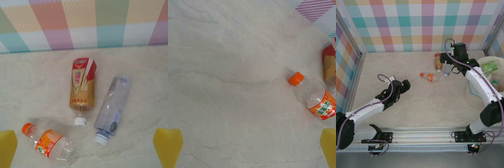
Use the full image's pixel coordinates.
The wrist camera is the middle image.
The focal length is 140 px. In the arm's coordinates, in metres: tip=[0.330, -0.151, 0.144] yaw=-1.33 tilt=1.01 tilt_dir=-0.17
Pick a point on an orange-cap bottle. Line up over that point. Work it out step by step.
Orange-cap bottle: at (317, 102)
Going straight down, the gripper lands at: (203, 142)
Error right in the picture ≈ 0.207 m
Error up in the picture ≈ 0.074 m
Picture right, in the arm's axes = (cos(yaw), sin(yaw)) = (cos(-1.33), sin(-1.33)) = (0.238, -0.971)
Picture up, in the arm's axes = (-sin(yaw), cos(yaw)) = (0.971, 0.238)
Move = error right × picture right + error up × picture up = 0.207 × (0.238, -0.971) + 0.074 × (0.971, 0.238) = (0.121, -0.183) m
New position = tip + move = (0.330, -0.151) + (0.121, -0.183) = (0.451, -0.334) m
Length of the move = √(0.121² + (-0.183)²) = 0.219 m
Lined up before moving (within 0.02 m)? 0.219 ≥ 0.02, so no
